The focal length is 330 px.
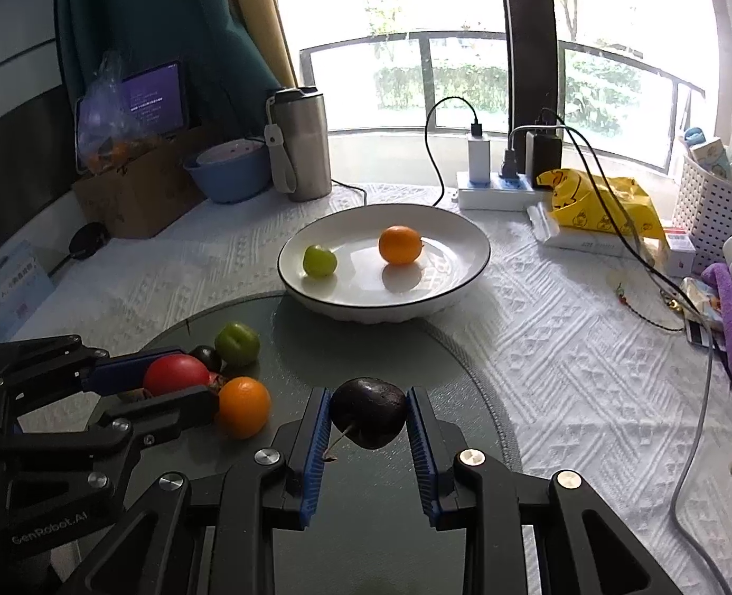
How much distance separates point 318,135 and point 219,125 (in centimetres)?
27.8

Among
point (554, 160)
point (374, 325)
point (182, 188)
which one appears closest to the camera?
point (374, 325)

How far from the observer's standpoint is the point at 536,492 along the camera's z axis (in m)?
0.07

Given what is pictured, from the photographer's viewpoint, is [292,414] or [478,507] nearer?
[478,507]

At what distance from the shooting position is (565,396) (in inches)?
6.63

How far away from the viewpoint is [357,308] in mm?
206

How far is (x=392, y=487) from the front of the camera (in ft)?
0.47

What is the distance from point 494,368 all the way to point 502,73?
6.361 ft

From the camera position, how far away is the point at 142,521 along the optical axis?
48 mm

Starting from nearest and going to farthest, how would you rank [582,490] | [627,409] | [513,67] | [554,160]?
[582,490], [627,409], [554,160], [513,67]

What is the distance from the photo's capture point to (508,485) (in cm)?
6.5

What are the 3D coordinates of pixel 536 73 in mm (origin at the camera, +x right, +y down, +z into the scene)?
(237, -315, 327)

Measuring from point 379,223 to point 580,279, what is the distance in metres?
0.21

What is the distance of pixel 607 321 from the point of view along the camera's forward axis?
0.20 metres

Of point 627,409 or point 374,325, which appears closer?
point 627,409

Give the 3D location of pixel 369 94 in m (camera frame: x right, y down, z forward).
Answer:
(0.020, -1.271, 1.755)

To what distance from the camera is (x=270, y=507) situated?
0.06 meters

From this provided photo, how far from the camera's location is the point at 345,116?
1890 mm

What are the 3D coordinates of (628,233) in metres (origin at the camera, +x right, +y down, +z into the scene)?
(0.272, -0.070, 0.252)

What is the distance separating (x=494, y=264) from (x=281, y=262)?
0.19 m

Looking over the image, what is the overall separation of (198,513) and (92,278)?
51.0 centimetres

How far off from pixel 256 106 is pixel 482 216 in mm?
368

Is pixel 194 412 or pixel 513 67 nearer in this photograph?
pixel 194 412
